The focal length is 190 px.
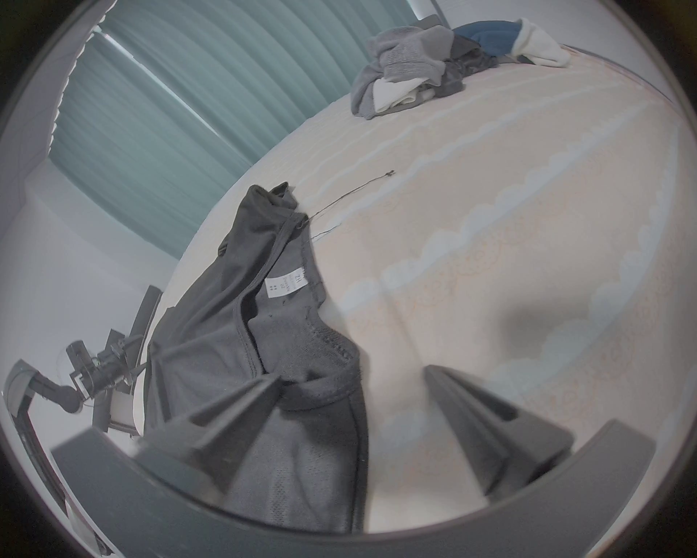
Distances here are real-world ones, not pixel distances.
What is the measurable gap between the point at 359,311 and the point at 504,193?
0.114 meters

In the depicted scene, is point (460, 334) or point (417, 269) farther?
point (417, 269)

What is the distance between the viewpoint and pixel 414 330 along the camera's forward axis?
3.32 inches

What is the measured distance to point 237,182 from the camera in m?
1.030

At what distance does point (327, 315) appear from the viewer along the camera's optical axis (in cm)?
11.5

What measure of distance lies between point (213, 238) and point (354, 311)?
55.3 centimetres

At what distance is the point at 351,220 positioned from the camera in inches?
5.84

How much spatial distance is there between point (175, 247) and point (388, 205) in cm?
266.8

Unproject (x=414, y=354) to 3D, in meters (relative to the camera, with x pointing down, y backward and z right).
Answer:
(0.034, -0.079, 0.030)

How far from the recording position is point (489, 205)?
9.0 centimetres

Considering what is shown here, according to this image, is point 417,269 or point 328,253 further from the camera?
point 328,253

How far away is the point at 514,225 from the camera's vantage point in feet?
0.252

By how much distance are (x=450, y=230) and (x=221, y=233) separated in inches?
20.14

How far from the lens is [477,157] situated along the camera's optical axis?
0.360ft

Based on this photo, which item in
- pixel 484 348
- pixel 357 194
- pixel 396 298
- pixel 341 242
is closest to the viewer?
pixel 484 348

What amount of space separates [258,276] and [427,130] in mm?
234

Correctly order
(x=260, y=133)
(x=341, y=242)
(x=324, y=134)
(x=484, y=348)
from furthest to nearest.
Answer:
(x=260, y=133) → (x=324, y=134) → (x=341, y=242) → (x=484, y=348)

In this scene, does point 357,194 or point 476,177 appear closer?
point 476,177

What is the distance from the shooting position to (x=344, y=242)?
5.51 inches

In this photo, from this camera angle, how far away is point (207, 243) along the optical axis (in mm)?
491

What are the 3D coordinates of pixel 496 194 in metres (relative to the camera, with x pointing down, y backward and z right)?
(-0.051, -0.090, 0.090)

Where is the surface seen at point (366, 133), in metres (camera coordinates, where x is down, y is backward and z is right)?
(-0.213, -0.235, 0.027)

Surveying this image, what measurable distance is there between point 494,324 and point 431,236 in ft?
0.193
